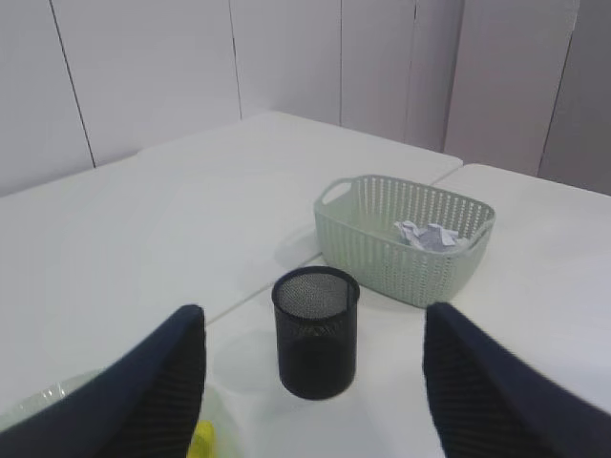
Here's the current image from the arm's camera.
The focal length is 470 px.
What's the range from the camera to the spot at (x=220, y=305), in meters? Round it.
0.6

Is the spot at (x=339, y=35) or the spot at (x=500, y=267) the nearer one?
spot at (x=500, y=267)

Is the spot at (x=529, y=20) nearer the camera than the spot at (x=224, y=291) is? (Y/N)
N

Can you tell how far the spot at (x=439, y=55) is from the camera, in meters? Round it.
1.8

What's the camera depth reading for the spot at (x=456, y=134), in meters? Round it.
2.0

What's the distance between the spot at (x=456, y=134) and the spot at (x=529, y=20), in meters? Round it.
0.5

